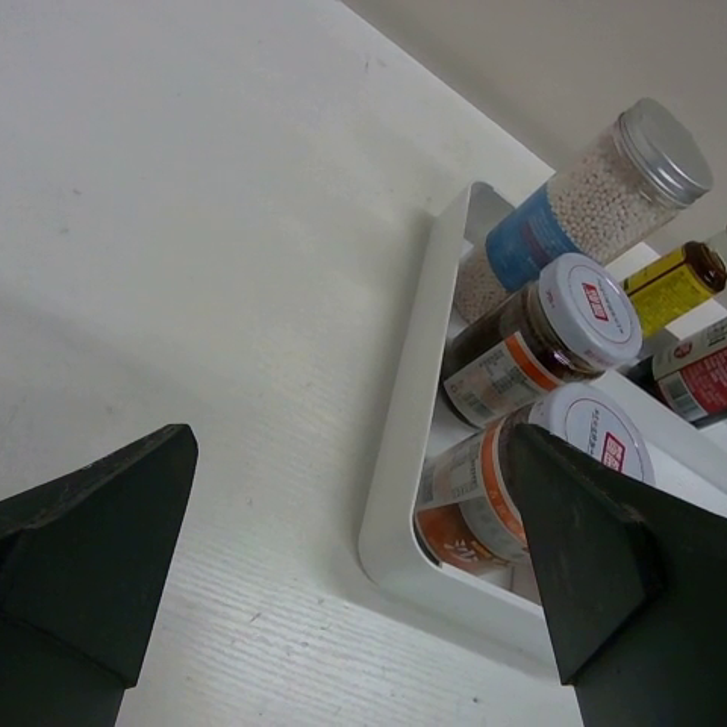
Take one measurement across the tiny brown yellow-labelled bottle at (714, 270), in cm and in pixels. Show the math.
Real size ≈ 3.1 cm
Opposite edges: (697, 243), (724, 287)
Size in the image = sqrt((724 - 697)^2 + (287 - 243)^2) = 52 px
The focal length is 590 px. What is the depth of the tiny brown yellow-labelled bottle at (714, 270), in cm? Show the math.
Depth = focal length * real size / size in the image = 590 * 3.1 / 52 = 35.2 cm
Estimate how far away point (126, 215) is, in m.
0.281
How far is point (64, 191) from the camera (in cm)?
26.9
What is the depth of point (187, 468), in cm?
14.4
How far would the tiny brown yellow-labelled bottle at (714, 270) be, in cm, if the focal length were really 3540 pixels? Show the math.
Depth = focal length * real size / size in the image = 3540 * 3.1 / 52 = 211.0 cm
